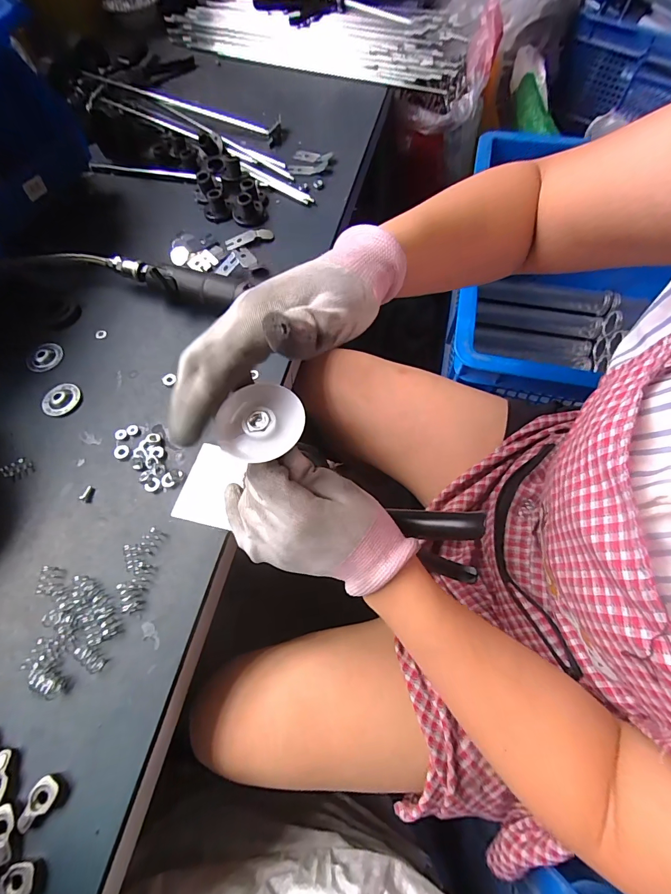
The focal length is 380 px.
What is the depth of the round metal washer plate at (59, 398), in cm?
40.6
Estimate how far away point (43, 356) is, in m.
0.43
